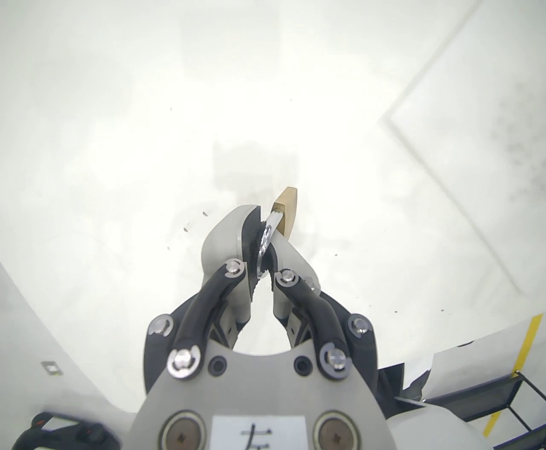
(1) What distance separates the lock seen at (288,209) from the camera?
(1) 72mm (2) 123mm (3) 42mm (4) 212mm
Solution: 2
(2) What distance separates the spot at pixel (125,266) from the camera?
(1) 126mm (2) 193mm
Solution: 2
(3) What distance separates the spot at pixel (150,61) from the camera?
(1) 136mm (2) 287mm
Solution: 1
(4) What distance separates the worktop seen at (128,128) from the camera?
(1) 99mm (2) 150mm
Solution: 2
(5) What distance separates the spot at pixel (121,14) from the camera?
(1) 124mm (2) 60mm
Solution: 1
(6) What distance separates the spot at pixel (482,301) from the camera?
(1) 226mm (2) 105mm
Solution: 1
